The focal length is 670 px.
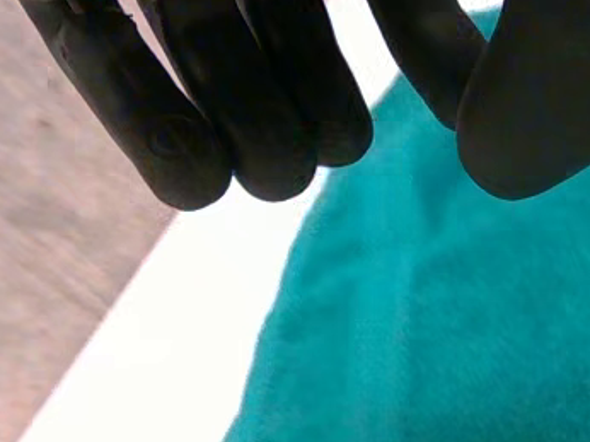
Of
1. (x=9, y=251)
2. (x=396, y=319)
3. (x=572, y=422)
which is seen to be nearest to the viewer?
(x=572, y=422)

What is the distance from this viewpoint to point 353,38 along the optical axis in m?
0.688

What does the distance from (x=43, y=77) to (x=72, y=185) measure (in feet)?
0.334

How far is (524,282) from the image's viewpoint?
0.272 m

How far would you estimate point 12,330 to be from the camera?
0.586 m

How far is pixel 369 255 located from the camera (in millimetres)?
357

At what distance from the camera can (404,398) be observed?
27.5 cm

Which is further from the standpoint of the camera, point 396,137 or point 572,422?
point 396,137

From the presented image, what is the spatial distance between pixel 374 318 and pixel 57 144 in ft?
1.376

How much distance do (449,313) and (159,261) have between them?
1.332ft

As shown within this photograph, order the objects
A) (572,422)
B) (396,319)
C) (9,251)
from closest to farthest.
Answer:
(572,422), (396,319), (9,251)

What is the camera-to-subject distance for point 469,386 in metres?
0.256

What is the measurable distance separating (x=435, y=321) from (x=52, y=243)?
1.406 ft

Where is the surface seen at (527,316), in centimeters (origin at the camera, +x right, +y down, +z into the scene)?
(9.2, 3.8, 26.0)

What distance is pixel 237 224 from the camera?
1.904ft

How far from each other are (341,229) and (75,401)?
0.294m

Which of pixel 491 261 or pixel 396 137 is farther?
pixel 396 137

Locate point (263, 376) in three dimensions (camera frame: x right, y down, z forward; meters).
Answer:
(-0.016, 0.081, 0.354)

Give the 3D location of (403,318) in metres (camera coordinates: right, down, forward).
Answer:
(0.050, 0.045, 0.306)

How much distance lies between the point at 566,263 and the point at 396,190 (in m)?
0.129

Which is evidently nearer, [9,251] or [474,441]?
[474,441]

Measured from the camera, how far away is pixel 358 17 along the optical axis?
723 millimetres

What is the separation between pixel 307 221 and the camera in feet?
1.393
